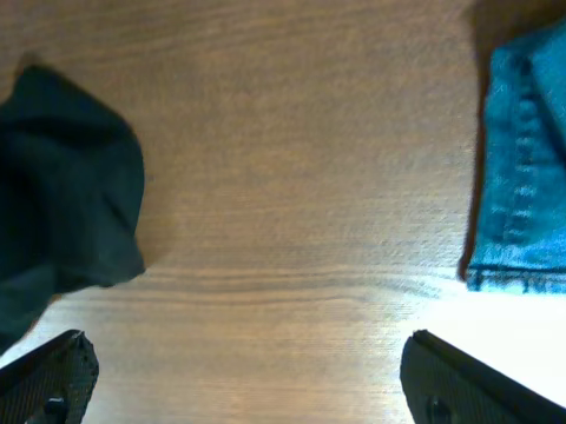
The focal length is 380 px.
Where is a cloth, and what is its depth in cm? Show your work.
Position in the image: (552, 217)
Opposite edges: (547, 30), (547, 292)
Span in pixels = 292 - 30 = 262 px
Physical span ≈ 14.3 cm
Distance = focal length * physical span / span in pixels = 380 * 14.3 / 262 = 20.7 cm
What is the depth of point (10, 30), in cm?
25.3
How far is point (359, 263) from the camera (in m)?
0.250
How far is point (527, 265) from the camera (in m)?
0.222
